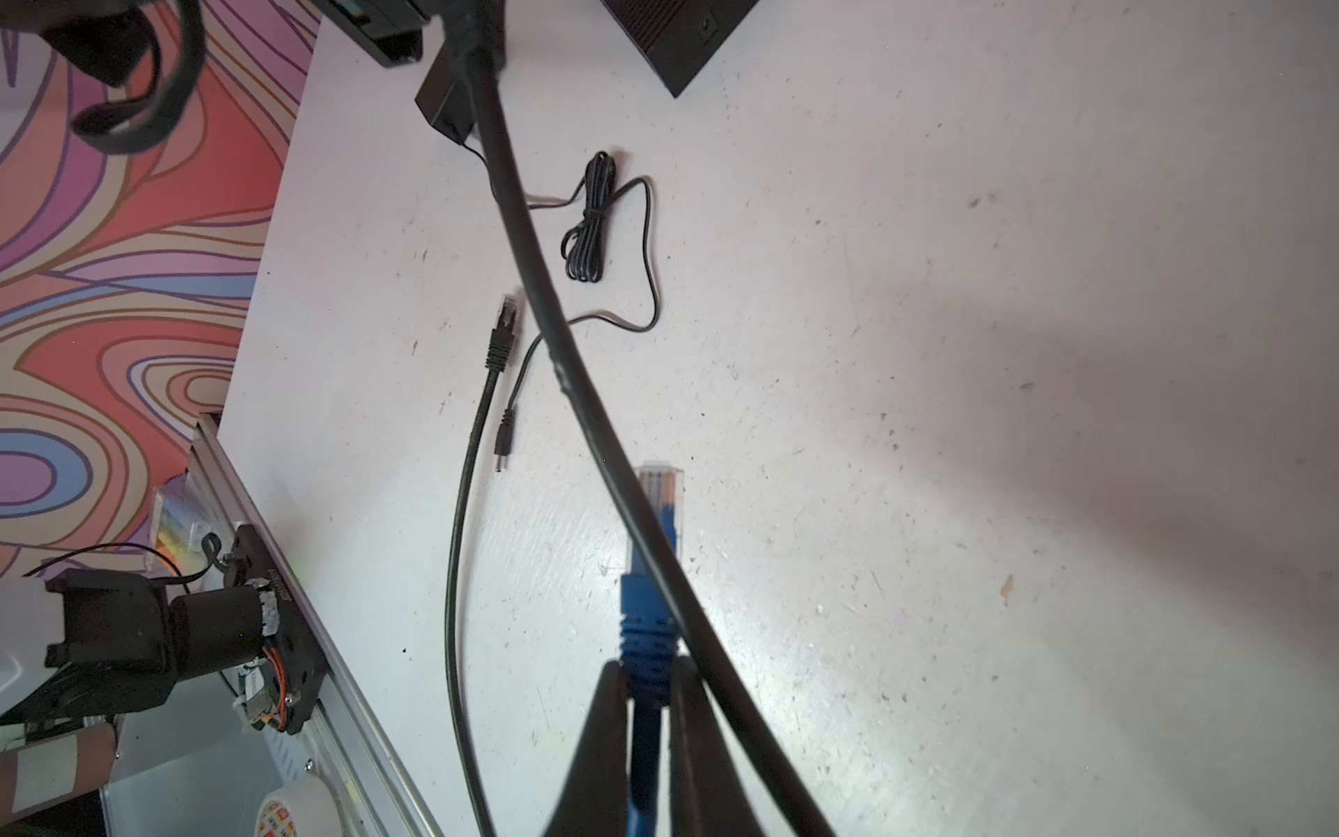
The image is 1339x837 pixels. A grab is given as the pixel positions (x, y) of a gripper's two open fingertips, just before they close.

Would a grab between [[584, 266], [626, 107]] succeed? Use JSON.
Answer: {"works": false, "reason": "finger_hits_object"}

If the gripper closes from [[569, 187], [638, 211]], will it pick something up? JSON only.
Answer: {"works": true}

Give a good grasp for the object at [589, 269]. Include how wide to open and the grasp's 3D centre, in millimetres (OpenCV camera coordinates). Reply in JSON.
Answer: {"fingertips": [[577, 301], [618, 138]], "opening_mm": 84, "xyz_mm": [-25, -100, 256]}

